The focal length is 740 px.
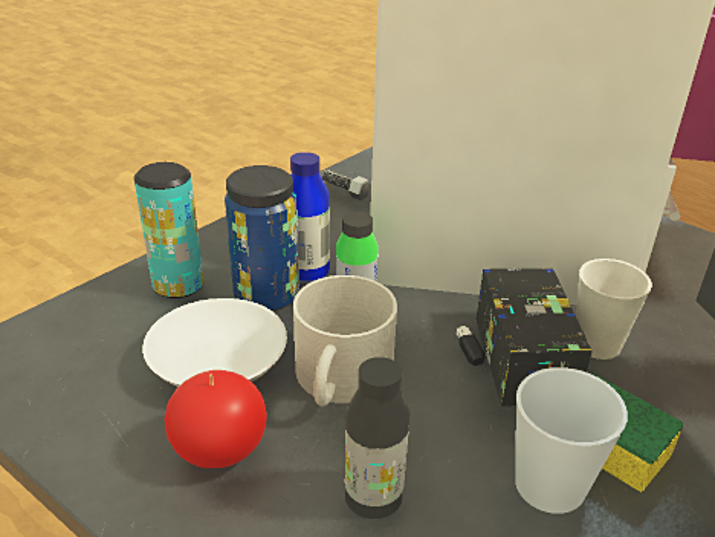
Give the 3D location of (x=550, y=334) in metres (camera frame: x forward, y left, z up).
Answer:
(0.641, -0.171, -0.058)

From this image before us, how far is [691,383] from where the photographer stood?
2.247 ft

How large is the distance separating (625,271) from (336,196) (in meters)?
0.406

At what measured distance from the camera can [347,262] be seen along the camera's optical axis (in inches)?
28.89

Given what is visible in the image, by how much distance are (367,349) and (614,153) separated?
0.301 meters

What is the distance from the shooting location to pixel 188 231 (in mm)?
746

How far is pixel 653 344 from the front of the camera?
0.732 m

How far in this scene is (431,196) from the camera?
74.3 centimetres

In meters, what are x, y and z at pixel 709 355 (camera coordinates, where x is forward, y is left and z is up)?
(0.720, -0.355, -0.088)

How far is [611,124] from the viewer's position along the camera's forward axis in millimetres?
673

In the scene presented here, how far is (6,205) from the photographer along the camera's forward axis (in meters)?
2.405

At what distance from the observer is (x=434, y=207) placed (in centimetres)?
74.9

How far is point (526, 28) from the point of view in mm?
639

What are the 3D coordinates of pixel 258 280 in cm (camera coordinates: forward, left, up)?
(73.9, 9.7, -1.3)
